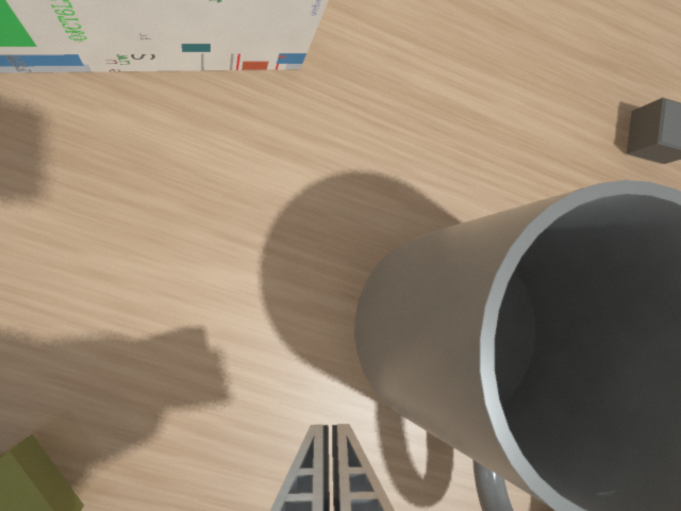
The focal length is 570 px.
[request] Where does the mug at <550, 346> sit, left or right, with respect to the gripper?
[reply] right
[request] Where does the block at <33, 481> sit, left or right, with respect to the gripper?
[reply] left
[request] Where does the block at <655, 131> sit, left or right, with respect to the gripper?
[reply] right
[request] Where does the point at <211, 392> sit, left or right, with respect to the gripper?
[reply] left
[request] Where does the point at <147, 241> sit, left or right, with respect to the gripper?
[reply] left
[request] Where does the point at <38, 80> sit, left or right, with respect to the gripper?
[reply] left
